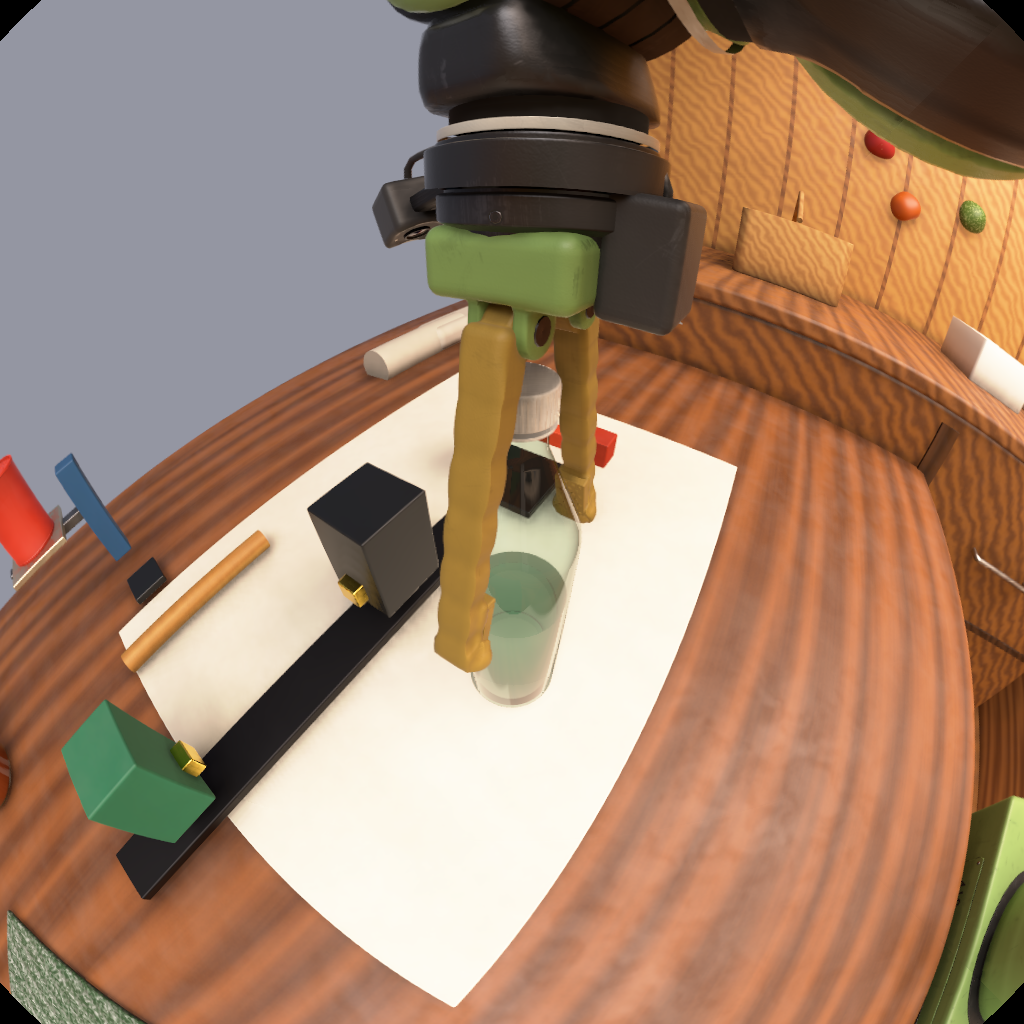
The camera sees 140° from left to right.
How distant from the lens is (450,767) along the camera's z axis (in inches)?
10.81

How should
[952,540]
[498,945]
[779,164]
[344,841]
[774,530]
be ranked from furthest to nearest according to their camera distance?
[779,164]
[952,540]
[774,530]
[344,841]
[498,945]

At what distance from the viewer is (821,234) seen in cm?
64.7

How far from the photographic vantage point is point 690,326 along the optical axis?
750 millimetres

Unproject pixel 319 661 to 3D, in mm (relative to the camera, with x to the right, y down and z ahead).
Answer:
(-166, 129, 320)

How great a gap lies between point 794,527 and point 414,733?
0.503m

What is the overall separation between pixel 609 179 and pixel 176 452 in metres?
0.800

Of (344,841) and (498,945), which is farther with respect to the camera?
(344,841)

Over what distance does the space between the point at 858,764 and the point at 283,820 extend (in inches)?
19.65

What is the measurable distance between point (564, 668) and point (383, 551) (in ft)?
0.588

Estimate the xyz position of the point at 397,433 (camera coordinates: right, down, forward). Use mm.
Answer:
(-166, -114, 586)

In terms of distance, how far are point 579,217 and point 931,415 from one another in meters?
0.938

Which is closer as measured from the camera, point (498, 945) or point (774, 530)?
point (498, 945)

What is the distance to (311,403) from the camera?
0.668 meters

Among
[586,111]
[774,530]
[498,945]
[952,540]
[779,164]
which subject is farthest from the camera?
[779,164]

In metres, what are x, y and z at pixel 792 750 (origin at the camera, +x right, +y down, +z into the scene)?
(0.247, 0.210, 0.269)

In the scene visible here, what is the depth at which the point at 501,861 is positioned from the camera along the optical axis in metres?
0.222

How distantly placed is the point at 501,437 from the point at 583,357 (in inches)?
2.36

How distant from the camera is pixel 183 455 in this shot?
568 mm

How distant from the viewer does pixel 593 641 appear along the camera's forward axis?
14.03 inches

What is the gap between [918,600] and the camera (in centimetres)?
36.6

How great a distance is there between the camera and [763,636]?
356 millimetres

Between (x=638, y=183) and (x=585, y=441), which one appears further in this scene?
(x=585, y=441)
